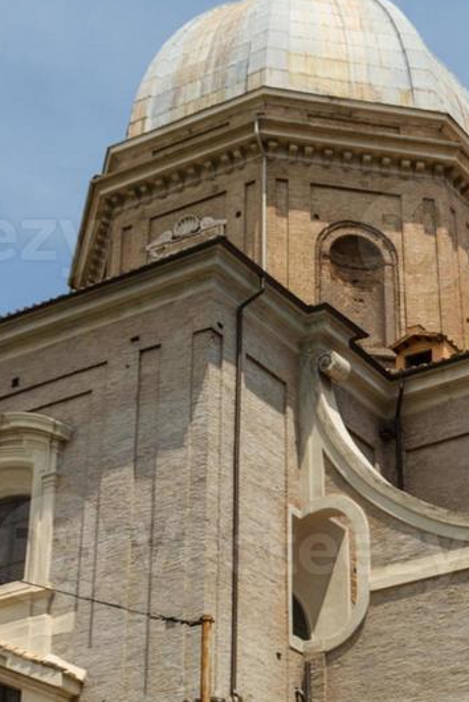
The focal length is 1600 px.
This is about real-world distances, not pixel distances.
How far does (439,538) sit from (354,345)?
397 centimetres

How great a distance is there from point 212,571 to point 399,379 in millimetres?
6018

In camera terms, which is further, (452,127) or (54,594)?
(452,127)

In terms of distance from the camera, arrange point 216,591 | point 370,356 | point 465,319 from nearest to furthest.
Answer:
1. point 216,591
2. point 370,356
3. point 465,319

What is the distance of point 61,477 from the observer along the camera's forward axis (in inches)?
869

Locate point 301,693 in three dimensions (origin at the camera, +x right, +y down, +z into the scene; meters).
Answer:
(0.86, 4.38, 20.83)

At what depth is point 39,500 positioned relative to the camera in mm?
21983

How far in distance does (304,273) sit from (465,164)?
4.27 m

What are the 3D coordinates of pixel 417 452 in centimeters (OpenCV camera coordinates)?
(279, 154, 2440)

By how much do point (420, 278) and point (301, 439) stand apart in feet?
24.2

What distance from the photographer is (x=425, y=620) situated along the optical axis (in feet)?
67.4

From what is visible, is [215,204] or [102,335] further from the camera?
[215,204]

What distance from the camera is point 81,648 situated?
20.5m

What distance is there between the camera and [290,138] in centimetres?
2964

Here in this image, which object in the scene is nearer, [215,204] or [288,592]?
[288,592]

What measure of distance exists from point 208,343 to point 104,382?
1834 millimetres

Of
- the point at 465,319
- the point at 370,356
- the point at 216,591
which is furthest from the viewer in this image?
the point at 465,319

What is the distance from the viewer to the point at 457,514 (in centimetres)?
2091

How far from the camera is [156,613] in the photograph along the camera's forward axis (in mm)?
19999

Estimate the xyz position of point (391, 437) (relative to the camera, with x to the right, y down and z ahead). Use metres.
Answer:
(2.41, 1.33, 24.64)

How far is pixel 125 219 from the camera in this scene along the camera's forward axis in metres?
31.2

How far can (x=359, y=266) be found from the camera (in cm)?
2936

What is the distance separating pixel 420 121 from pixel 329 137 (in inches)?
78.0
